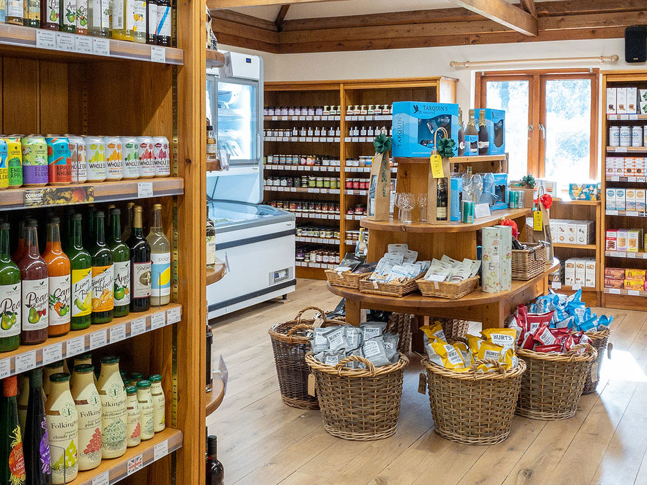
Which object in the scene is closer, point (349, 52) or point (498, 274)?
point (498, 274)

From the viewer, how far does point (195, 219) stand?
2526mm

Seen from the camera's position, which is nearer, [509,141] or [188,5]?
[188,5]

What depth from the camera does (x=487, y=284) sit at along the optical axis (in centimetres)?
416

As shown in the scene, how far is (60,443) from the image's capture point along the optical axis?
2.22 metres

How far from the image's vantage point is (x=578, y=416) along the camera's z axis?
4248 millimetres

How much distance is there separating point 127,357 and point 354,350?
5.00 ft

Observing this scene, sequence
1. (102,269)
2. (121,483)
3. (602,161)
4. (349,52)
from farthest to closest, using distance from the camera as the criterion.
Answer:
(349,52), (602,161), (121,483), (102,269)

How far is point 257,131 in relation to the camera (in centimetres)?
721

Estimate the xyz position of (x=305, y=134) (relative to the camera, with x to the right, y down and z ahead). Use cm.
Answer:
(-19, -116, 856)

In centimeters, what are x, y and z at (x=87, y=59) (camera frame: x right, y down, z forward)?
(-76, -59, 257)

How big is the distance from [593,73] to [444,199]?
4082mm

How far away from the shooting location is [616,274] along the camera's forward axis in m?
7.11

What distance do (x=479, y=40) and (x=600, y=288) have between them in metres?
2.69

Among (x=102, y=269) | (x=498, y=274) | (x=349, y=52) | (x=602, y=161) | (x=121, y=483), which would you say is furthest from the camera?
(x=349, y=52)

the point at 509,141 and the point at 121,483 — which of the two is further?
the point at 509,141

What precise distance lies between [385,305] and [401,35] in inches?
184

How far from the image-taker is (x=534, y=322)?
4.26m

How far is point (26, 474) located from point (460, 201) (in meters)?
2.72

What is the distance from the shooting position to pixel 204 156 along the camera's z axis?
2558 mm

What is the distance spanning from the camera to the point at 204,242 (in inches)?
101

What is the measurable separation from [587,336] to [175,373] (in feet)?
8.44

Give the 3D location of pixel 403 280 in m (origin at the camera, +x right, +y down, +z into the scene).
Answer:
(0.41, 0.20, 4.08)
